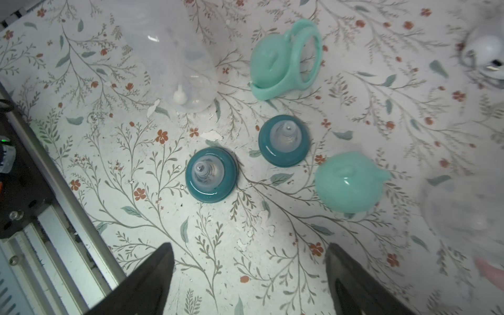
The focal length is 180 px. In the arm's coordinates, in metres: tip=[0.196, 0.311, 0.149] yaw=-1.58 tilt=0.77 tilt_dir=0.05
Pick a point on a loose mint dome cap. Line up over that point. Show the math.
Loose mint dome cap: at (349, 183)
Where the gripper would land: (256, 231)
Error right in the image: about 0.099 m
Error up in the image: about 0.049 m
Image right, in the arm's axes = (cos(yaw), sin(yaw)) = (cos(-1.58), sin(-1.58)) = (-0.009, -1.000)
Image up, in the arm's axes = (-sin(yaw), cos(yaw)) = (1.000, -0.009)
Move = error right * image right + error up * image up = 0.099 * (-0.009, -1.000) + 0.049 * (1.000, -0.009) = (0.048, -0.099) m
New position = tip + move = (0.196, 0.311) + (0.048, -0.099) = (0.244, 0.212) m
Distance to move = sqrt(0.048^2 + (-0.099)^2) = 0.110 m
Lined up already (within 0.02 m)? 0.110 >= 0.02, so no
